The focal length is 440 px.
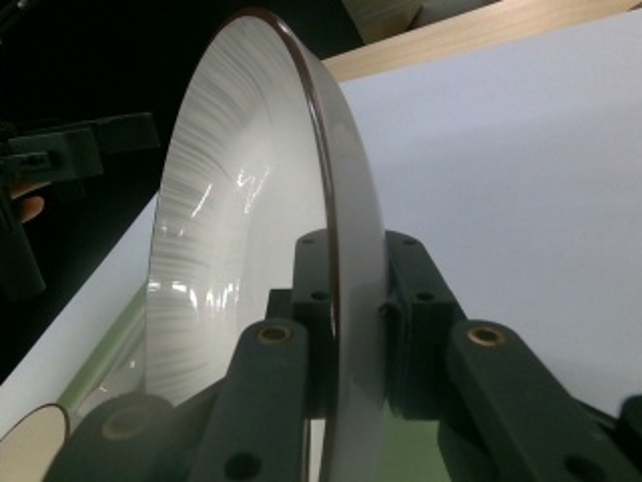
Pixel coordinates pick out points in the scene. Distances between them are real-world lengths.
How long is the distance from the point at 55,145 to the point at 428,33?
1.234 ft

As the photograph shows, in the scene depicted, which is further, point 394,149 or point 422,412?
point 394,149

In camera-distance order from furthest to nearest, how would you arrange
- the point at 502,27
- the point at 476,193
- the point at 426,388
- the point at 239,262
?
the point at 502,27
the point at 476,193
the point at 239,262
the point at 426,388

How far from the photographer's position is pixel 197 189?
0.669 feet

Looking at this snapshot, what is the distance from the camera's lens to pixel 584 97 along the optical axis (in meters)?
0.24

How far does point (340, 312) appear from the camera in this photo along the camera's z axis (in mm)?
72

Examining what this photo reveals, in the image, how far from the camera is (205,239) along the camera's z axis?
20.5 cm

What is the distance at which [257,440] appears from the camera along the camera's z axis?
4.9 cm

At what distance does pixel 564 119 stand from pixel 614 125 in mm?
27

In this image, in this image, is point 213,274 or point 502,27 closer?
point 213,274

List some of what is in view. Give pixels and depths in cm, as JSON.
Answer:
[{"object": "plate", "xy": [235, 231], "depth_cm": 19.7}]

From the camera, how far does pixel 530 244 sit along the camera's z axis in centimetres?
21.1

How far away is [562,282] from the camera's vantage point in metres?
0.19

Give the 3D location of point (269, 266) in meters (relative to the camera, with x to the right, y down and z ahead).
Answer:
(-0.022, 0.011, 0.185)

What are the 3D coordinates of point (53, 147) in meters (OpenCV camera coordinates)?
(-0.146, -0.051, 0.235)

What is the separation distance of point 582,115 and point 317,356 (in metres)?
0.24

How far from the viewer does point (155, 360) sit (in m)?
0.21

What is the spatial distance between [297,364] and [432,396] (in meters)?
0.03
